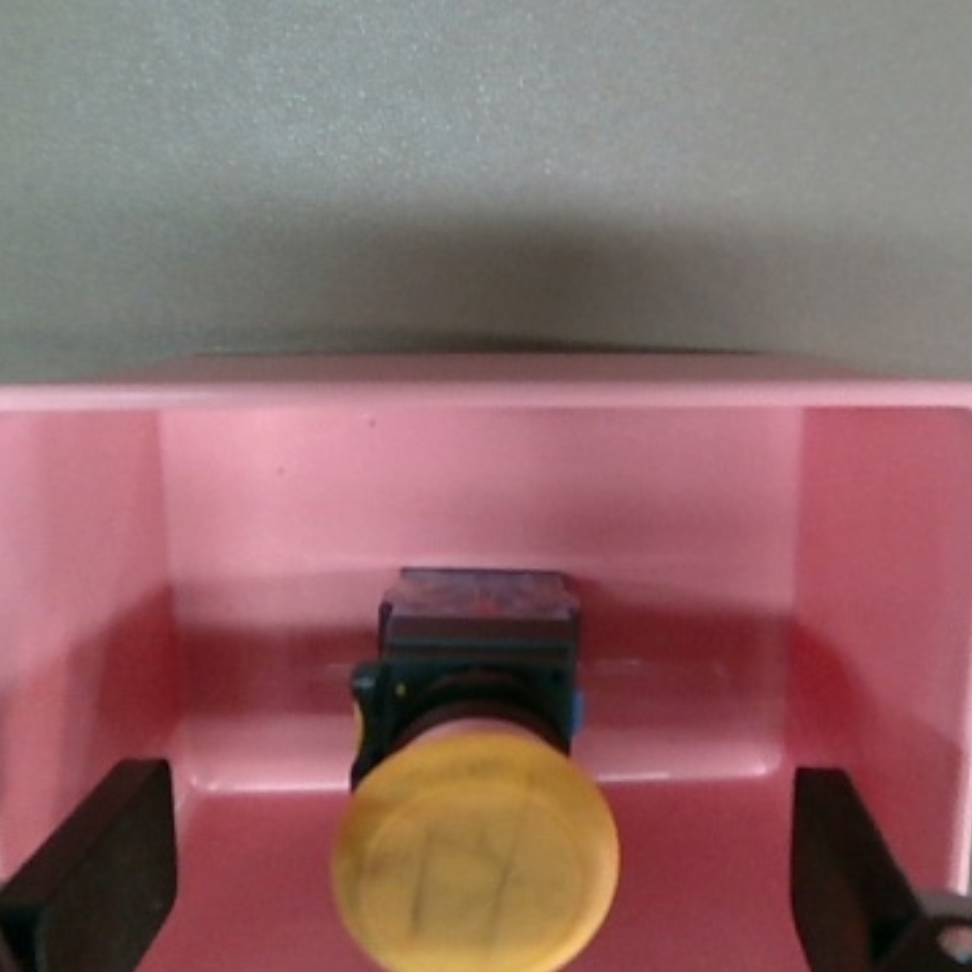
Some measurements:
Prompt: Estimate how much forward motion is left before the fingertips draw even with the pink bin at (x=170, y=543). In m, please. Answer in JSON.
Response: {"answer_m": 0.045}

Prompt: Which direction and how far sideways to align the fingertips with the pink bin? In m, please. Answer in JSON. Use signs: + is right.
Response: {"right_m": -0.065}

Prompt: the depth at the yellow button? In m, please. Answer in JSON.
Response: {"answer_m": 0.135}

Prompt: wrist view, how much up or down to line the jaws with the pink bin? In m, please. Answer in JSON. Use signs: + is up.
Response: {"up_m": 0.029}

